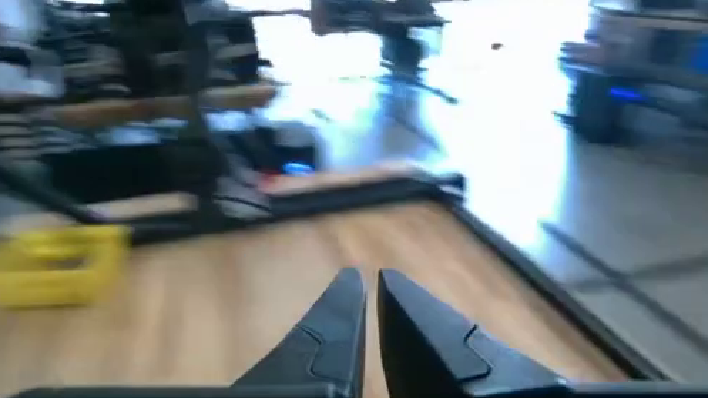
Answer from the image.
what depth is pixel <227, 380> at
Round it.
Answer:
0.44 meters.
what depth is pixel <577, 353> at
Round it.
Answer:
0.46 meters.
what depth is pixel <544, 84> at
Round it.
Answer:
4.11 meters.
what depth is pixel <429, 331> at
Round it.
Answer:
0.07 meters.
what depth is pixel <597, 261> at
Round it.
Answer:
2.05 meters.
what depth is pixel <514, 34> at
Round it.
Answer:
4.10 meters.
